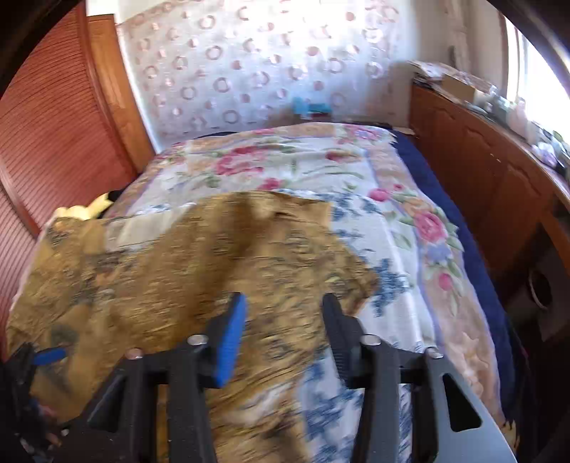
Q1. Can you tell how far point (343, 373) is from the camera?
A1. 63 mm.

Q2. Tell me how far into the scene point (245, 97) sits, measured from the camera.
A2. 1476 mm.

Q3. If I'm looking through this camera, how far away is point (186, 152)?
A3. 1117 mm.

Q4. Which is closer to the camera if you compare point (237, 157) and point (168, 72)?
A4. Point (237, 157).

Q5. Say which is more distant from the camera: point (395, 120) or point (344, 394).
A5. Point (395, 120).

